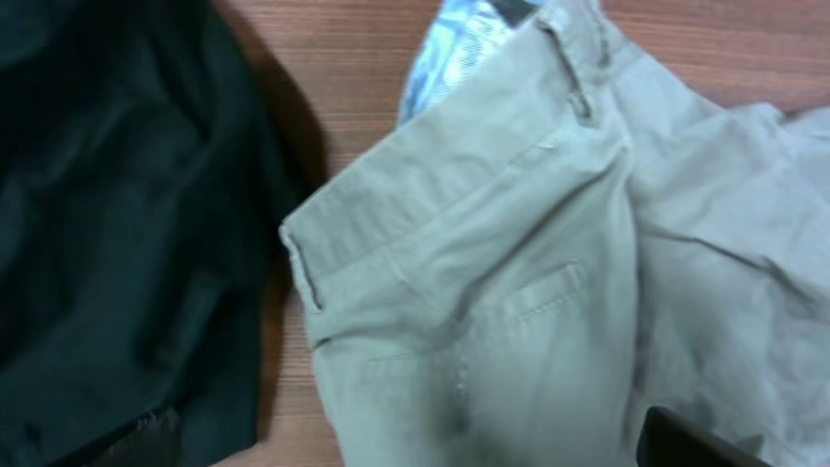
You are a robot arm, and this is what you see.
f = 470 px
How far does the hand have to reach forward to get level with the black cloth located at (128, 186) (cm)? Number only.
13.6
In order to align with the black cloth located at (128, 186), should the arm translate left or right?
left
